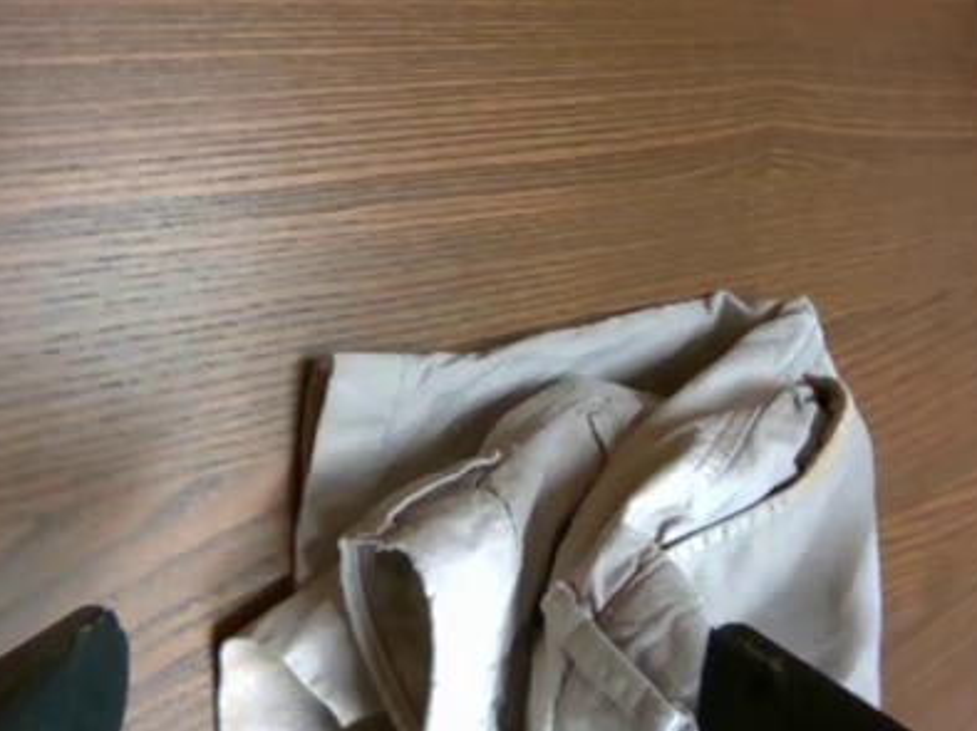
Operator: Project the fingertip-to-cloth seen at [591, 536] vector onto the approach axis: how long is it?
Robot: 16.5 centimeters
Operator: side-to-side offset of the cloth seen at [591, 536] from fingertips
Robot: right 6.3 centimeters
